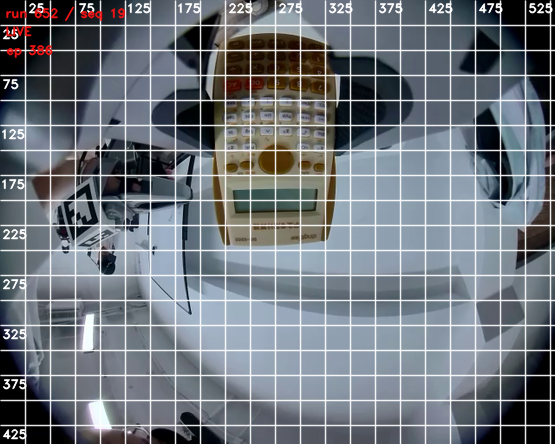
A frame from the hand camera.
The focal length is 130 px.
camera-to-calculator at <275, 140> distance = 0.083 meters
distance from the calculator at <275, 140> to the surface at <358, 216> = 0.678 meters
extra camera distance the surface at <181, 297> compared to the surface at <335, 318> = 0.317 meters
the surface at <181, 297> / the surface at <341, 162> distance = 1.442 meters
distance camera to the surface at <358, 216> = 0.613 meters
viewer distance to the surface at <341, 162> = 0.661 meters
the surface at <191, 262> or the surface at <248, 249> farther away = the surface at <191, 262>
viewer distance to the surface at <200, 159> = 1.300 meters
